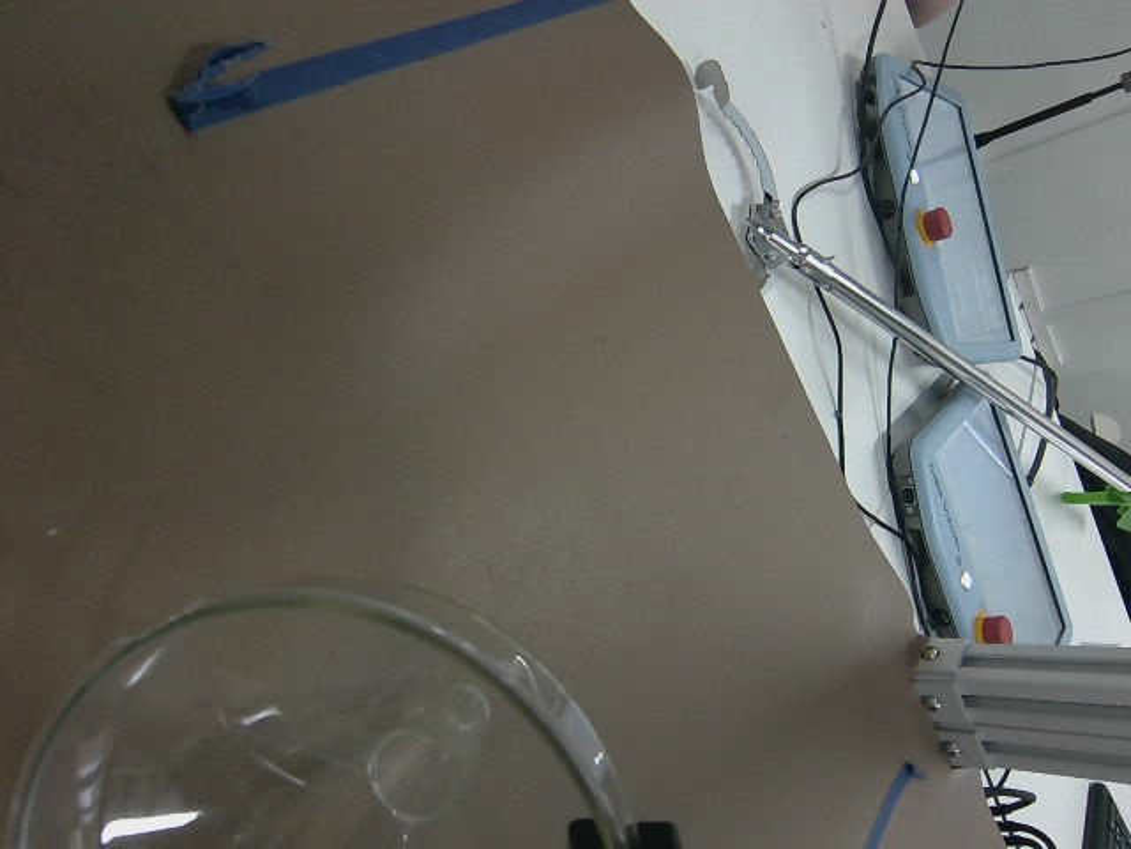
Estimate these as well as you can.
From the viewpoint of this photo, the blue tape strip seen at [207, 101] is 0.223 meters away.
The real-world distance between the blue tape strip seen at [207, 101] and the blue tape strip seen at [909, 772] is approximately 0.439 meters.
